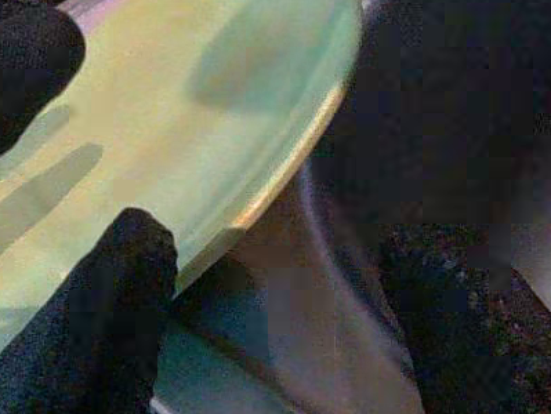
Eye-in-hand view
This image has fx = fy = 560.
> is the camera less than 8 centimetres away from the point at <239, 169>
Nope.
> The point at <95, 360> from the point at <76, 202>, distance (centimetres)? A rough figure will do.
13 centimetres.
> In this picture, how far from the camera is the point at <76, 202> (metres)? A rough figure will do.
0.18 metres.
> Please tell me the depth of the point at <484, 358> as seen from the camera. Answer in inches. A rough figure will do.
3 inches.
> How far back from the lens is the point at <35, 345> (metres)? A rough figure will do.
0.06 metres.
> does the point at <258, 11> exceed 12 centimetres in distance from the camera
Yep.
